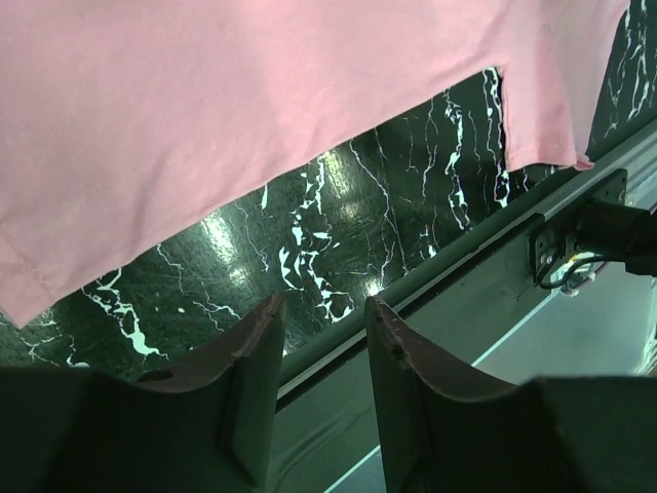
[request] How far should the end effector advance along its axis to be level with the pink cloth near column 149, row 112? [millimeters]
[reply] 111
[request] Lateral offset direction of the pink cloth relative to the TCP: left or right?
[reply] left
